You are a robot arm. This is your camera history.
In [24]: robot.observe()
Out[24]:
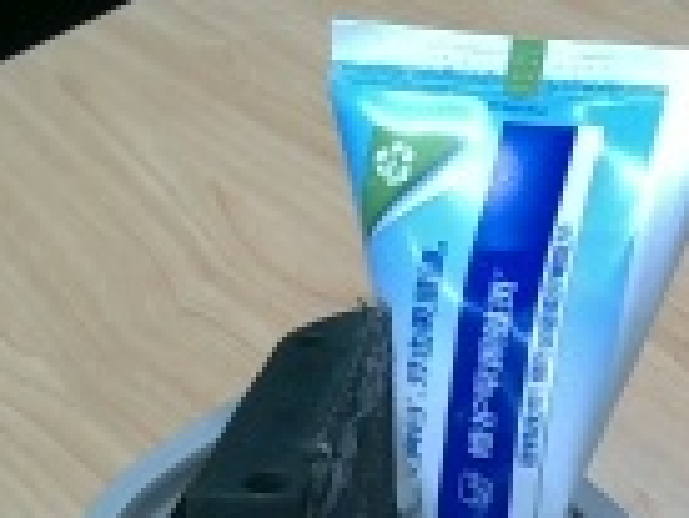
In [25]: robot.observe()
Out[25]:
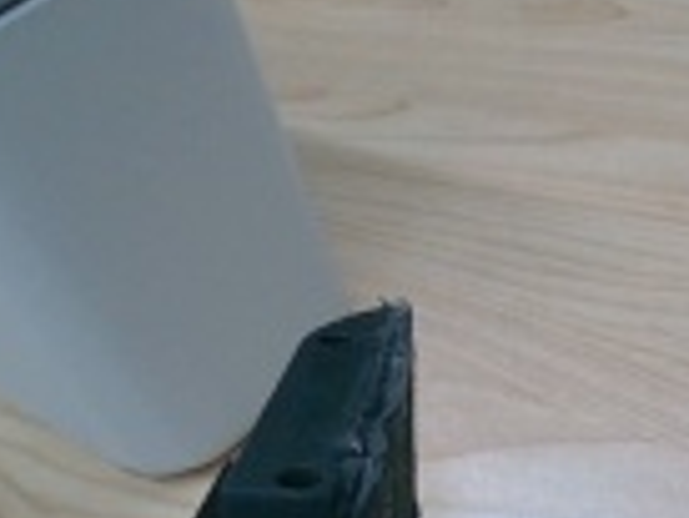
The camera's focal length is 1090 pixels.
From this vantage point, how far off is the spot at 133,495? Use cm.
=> 25.6 centimetres
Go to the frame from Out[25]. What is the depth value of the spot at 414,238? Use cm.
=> 29.4 centimetres
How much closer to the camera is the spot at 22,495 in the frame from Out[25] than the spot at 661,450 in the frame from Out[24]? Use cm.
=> 4.5 centimetres
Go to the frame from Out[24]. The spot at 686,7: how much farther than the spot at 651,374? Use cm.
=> 15.7 centimetres
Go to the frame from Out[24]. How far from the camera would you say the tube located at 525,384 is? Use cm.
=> 13.5 centimetres
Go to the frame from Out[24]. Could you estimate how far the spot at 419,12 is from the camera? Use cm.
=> 51.4 centimetres
